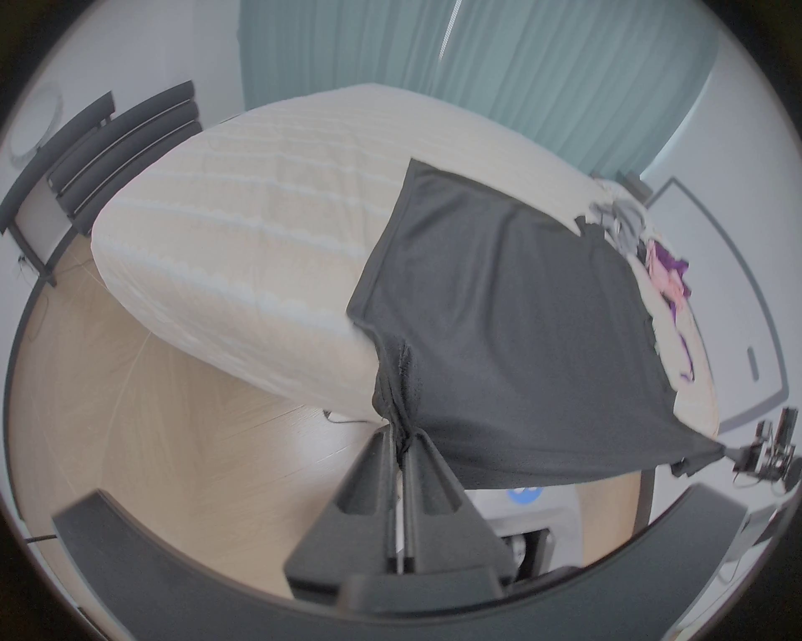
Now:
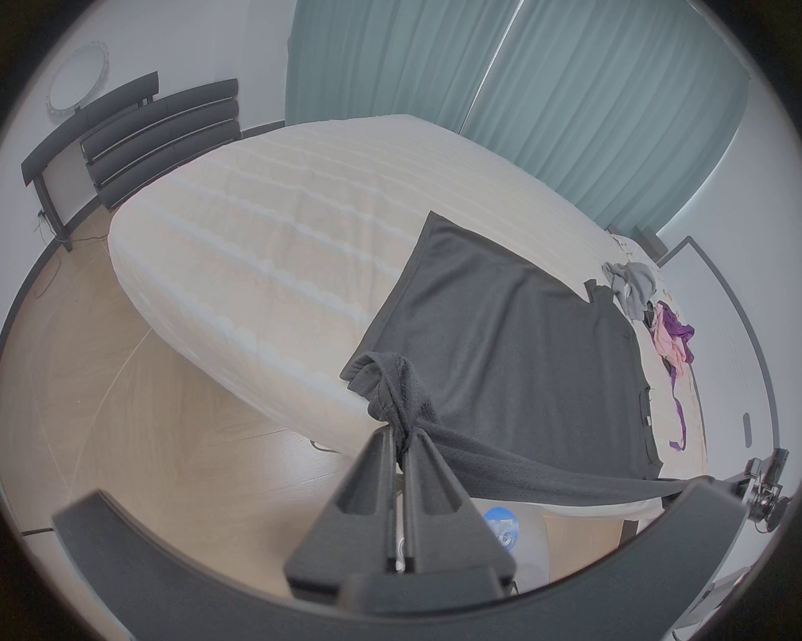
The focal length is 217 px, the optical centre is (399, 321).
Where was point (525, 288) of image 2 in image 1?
[516, 220]
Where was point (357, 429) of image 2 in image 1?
[368, 366]
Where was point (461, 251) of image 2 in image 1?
[448, 190]
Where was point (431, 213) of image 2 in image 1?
[412, 160]
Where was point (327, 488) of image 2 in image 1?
[348, 460]
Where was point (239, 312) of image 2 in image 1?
[233, 267]
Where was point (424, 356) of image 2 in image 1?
[428, 281]
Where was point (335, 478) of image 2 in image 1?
[355, 448]
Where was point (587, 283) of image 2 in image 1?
[576, 219]
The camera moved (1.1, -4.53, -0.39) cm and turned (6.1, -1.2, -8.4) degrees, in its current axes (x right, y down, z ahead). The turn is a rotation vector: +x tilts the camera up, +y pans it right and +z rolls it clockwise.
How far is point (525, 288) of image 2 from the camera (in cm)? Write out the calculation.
Same point in image 1: (516, 220)
Lens distortion: too large to triangulate
Depth by eye ≈ 31.4 cm
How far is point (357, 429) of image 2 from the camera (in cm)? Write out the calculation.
Same point in image 1: (368, 366)
Lens distortion: too large to triangulate
Depth by eye ≈ 18.3 cm
